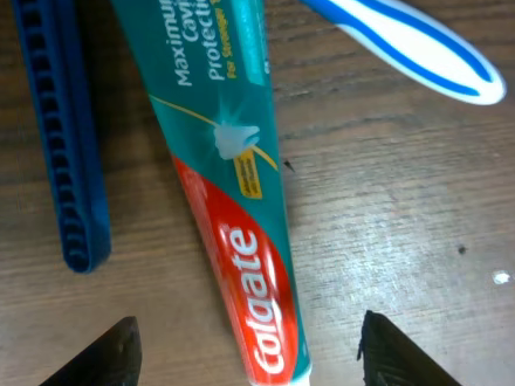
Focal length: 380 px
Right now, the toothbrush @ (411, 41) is 8.6 centimeters from the gripper tips.
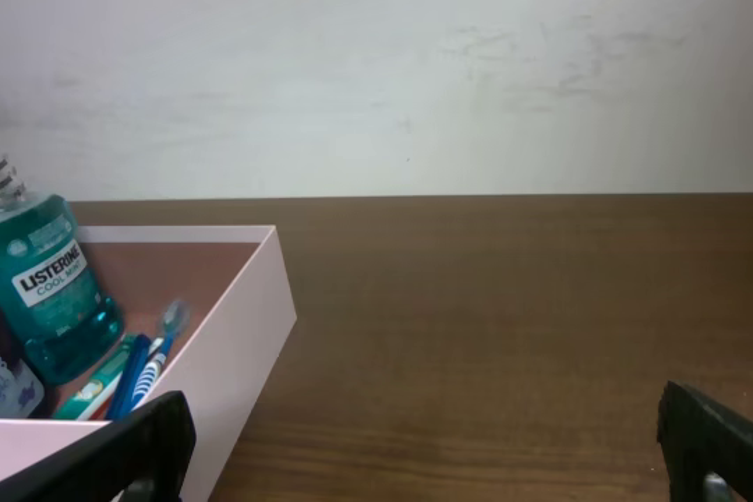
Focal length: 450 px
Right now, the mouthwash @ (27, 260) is 33.6 centimeters from the gripper tips.
